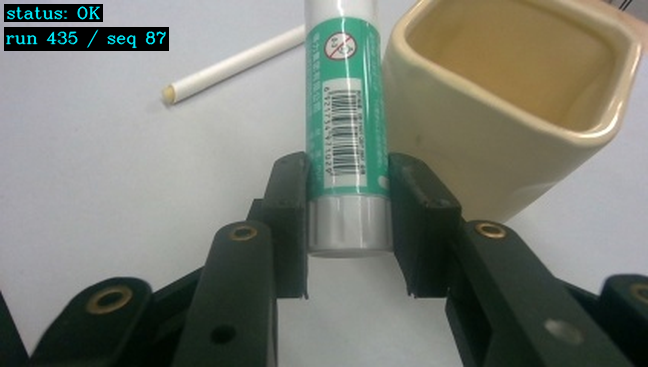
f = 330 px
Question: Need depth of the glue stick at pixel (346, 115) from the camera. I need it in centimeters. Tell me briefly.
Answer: 10.0 centimetres, roughly.

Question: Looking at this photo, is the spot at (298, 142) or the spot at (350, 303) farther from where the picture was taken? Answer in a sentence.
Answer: I'd go with the spot at (298, 142).

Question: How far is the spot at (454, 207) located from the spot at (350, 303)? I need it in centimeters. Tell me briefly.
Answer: Around 11.7 centimetres, point to point.

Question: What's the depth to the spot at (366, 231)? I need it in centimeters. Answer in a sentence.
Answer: The depth is 9.1 centimetres.

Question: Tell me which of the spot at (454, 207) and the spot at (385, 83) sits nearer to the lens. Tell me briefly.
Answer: Closer: the spot at (454, 207)

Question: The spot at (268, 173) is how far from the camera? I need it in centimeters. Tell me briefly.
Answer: About 21.3 centimetres from the camera.

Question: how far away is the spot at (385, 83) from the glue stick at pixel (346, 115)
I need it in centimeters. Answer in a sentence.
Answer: I get 3.0 centimetres.

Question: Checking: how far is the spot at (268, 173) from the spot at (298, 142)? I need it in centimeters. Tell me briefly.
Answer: Approximately 3.2 centimetres.

